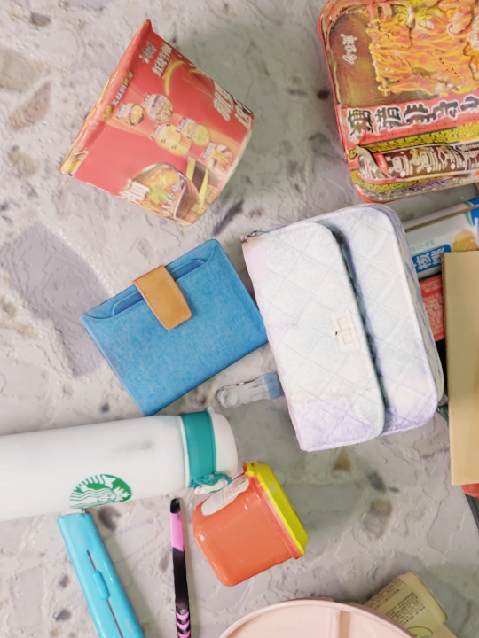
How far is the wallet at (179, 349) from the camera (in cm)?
68.9
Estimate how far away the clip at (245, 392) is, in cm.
71.4
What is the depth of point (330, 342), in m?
0.642
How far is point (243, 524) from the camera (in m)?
0.638
